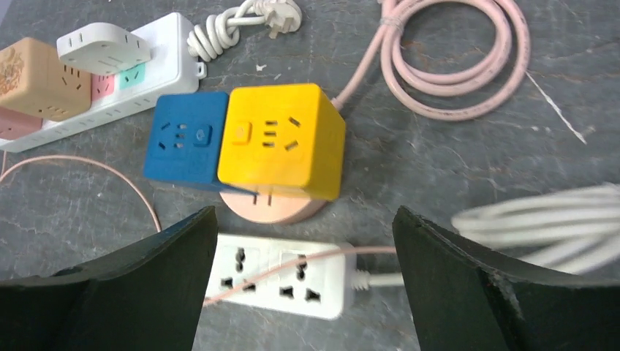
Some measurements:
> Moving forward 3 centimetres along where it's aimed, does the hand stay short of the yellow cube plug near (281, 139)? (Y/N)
Y
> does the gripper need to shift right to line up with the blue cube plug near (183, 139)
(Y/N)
N
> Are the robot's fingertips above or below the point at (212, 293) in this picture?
In the picture, the robot's fingertips are above the point at (212, 293).
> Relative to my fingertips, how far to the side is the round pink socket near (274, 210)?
That's 1 inch left.
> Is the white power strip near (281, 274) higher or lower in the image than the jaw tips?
The white power strip near (281, 274) is lower in the image.
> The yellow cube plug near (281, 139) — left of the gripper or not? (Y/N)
Y
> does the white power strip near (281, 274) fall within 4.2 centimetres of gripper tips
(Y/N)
N
